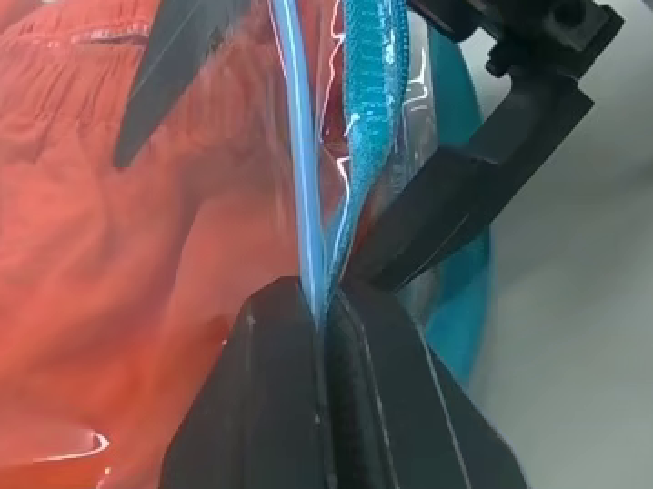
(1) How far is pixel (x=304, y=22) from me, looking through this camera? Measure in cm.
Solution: From the lens, pixel (x=304, y=22) is about 11.2 cm away.
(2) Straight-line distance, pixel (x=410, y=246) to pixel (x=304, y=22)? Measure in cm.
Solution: The segment joining pixel (x=410, y=246) and pixel (x=304, y=22) has a length of 4.9 cm.
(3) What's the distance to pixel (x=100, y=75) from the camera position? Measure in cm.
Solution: Looking through the camera, pixel (x=100, y=75) is about 16.4 cm away.
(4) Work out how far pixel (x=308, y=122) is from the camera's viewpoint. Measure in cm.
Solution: Pixel (x=308, y=122) has a depth from the camera of 10.1 cm.
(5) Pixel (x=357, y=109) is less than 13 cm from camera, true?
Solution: yes
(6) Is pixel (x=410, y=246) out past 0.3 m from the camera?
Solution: no
